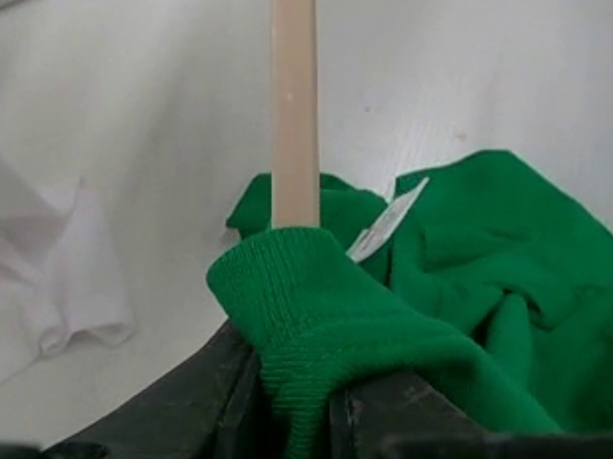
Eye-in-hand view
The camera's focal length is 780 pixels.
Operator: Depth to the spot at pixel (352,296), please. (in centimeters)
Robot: 10.8 centimeters
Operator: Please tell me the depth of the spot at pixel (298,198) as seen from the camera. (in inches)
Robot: 4.6 inches
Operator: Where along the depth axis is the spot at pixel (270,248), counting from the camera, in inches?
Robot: 4.2 inches
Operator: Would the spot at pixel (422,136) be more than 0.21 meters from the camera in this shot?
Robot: yep
